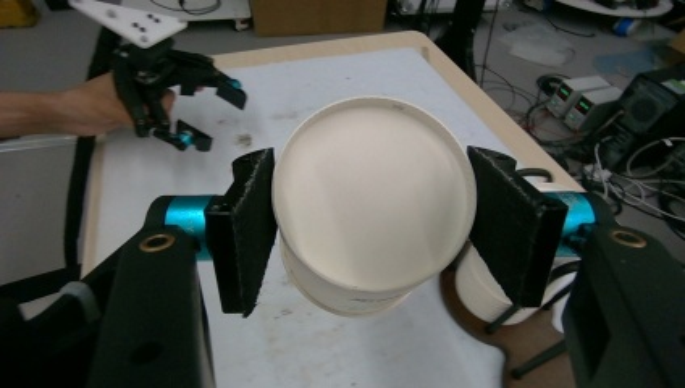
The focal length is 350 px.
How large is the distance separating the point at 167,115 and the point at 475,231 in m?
0.353

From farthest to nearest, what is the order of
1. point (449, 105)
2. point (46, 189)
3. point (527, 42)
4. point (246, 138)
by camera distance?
point (527, 42) > point (46, 189) > point (449, 105) > point (246, 138)

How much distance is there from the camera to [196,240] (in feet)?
0.271

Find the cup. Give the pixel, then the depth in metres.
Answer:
(372,212), 0.098 metres

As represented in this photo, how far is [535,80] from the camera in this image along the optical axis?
1.881 m

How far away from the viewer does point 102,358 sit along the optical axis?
4.9 centimetres

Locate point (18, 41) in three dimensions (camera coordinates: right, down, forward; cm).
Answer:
(-144.0, -68.5, 155.9)

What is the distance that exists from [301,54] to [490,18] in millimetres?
2197

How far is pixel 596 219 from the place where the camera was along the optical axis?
83 millimetres

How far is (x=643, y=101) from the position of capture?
121.6 cm

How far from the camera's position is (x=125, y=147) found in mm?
437

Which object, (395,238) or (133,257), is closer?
(133,257)

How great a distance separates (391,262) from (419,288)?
0.858ft

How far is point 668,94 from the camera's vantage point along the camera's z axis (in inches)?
44.97

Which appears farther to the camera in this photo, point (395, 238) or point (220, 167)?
point (220, 167)

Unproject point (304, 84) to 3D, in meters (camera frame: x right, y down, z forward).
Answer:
(-0.057, -0.171, 0.547)

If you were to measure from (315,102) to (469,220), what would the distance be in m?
0.453

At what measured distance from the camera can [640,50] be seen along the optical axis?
216.5cm
